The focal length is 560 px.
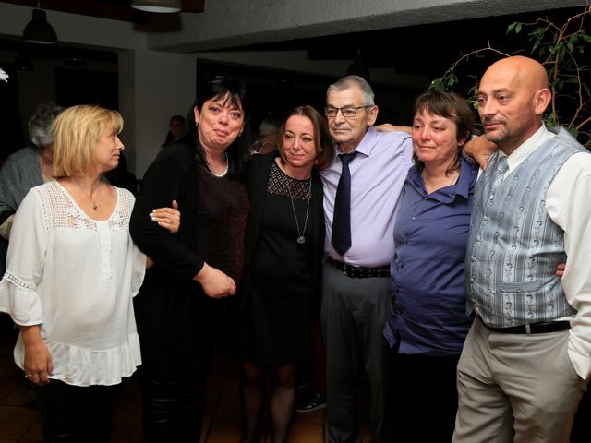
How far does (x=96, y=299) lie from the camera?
1.91 m

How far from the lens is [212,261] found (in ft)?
7.32

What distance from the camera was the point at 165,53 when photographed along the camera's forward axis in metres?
7.45

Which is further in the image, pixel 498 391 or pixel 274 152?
pixel 274 152

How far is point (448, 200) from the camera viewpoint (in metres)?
2.14

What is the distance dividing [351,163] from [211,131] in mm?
644

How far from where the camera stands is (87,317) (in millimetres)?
1898

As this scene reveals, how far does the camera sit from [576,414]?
94.9 inches

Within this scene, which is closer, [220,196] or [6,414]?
[220,196]

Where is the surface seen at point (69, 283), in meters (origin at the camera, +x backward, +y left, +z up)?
(-1.87, 0.75, -0.21)

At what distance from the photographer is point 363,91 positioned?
242 cm

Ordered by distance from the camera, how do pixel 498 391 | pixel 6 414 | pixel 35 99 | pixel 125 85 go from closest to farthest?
pixel 498 391, pixel 6 414, pixel 125 85, pixel 35 99

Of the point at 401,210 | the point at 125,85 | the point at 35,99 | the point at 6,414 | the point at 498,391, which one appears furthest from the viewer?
the point at 35,99

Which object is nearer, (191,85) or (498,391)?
(498,391)

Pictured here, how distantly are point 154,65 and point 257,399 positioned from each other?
228 inches

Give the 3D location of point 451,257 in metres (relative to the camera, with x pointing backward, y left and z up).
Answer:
(-2.12, -0.58, -0.13)

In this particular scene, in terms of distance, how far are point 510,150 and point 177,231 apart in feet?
3.92

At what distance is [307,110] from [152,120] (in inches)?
217

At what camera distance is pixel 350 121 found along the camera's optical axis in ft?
7.86

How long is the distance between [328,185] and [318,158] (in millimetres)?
145

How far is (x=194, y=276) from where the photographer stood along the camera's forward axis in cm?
208

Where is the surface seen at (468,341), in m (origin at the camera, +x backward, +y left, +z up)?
(-2.02, -0.62, -0.43)

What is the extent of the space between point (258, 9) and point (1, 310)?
405 cm
